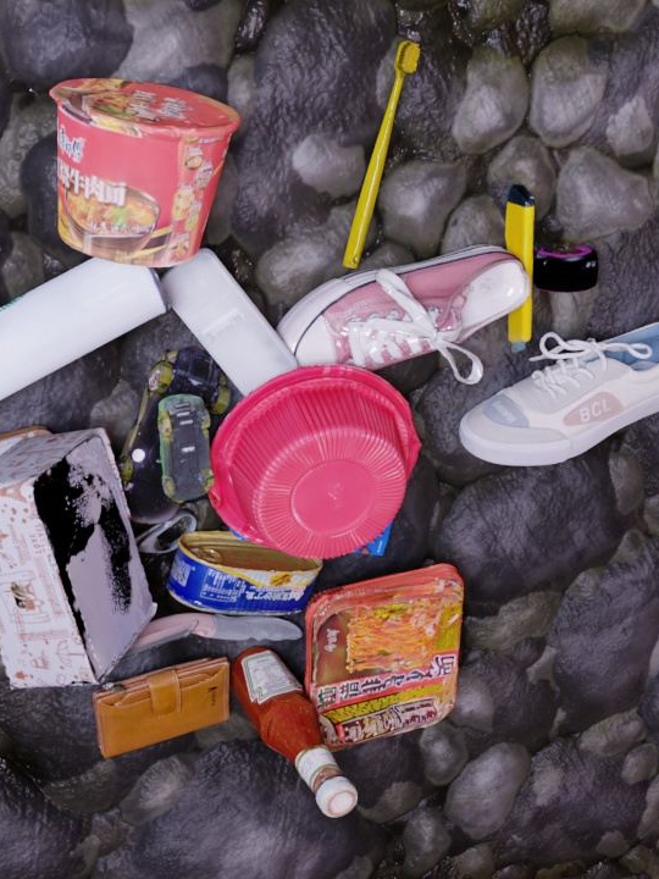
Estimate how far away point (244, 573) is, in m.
1.002
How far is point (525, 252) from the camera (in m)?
1.011
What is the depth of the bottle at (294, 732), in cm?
103.0
